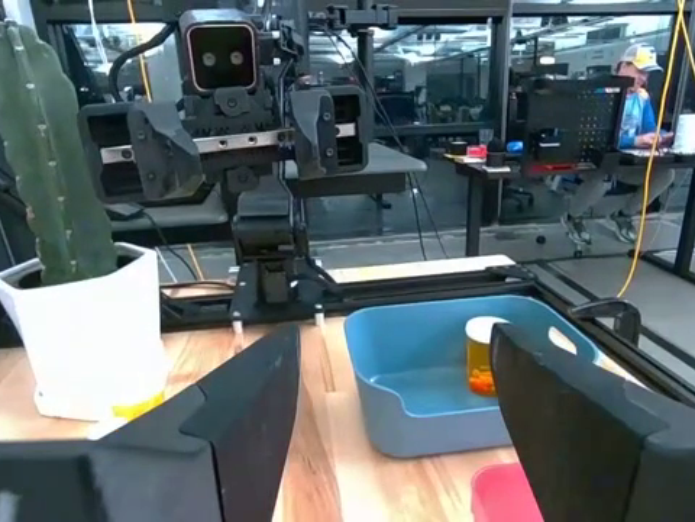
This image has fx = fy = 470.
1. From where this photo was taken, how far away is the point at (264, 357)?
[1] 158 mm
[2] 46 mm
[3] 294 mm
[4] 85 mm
[4] 85 mm
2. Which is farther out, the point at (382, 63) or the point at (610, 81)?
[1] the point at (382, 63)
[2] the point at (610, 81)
[1] the point at (382, 63)
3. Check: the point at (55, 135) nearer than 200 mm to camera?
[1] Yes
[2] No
[2] No
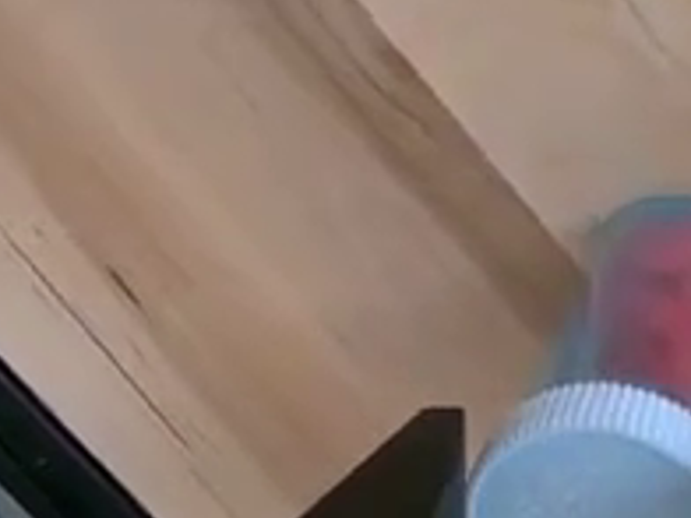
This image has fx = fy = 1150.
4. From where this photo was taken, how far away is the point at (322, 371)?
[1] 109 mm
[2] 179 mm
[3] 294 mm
[2] 179 mm
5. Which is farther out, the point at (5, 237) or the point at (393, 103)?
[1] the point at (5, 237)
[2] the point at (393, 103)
[1] the point at (5, 237)
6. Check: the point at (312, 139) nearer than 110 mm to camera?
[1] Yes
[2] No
[2] No
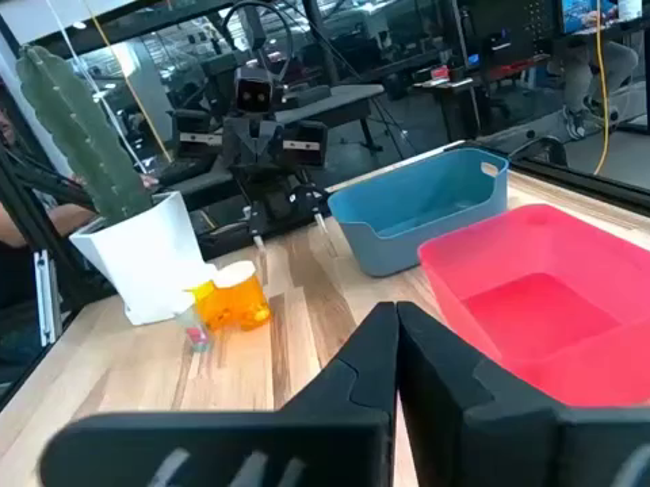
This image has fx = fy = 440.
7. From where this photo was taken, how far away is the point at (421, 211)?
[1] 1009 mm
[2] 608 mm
[2] 608 mm
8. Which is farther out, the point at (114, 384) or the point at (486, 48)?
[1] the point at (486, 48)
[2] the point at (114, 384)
[1] the point at (486, 48)
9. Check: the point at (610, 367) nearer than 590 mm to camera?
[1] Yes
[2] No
[1] Yes
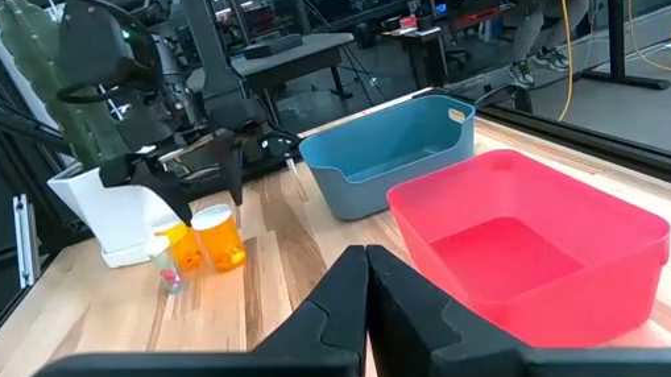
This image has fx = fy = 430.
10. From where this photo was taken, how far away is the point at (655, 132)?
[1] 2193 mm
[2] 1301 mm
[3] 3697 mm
[1] 2193 mm
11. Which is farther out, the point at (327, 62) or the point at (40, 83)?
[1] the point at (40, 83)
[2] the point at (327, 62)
[2] the point at (327, 62)
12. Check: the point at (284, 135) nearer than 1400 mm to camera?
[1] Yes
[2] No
[1] Yes
